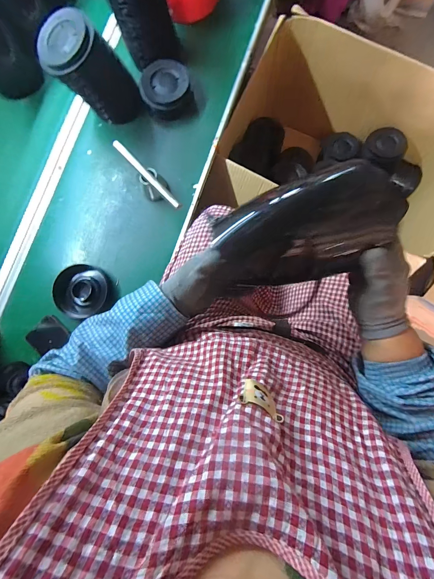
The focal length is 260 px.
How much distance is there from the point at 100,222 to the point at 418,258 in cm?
75.4

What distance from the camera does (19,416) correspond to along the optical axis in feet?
0.864

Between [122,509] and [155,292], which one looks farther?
[155,292]

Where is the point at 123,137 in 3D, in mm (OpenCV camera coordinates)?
(-230, -373, 638)

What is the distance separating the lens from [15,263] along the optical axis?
0.599 m

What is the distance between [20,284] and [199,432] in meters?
0.583

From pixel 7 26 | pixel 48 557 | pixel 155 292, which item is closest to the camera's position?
pixel 48 557

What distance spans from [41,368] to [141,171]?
1.381 feet

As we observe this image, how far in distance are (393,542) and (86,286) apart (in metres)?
0.596

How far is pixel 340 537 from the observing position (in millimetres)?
180

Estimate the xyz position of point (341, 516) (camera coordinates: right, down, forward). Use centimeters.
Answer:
(9.1, 16.5, 18.9)

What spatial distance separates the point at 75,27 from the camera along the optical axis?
49.6 centimetres

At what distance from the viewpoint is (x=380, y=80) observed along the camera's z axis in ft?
2.479

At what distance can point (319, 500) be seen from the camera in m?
0.198

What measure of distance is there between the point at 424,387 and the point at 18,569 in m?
0.381

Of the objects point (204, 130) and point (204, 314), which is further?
point (204, 130)

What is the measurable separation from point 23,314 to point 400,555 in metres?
0.708

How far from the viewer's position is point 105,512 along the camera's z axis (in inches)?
6.99

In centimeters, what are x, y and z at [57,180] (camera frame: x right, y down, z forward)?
(-38.6, -26.4, 62.8)

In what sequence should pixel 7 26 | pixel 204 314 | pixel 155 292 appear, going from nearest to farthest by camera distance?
pixel 155 292, pixel 204 314, pixel 7 26

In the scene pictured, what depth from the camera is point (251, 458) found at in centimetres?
19.0

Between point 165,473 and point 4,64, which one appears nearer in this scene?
point 165,473

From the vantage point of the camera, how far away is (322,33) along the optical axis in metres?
0.725
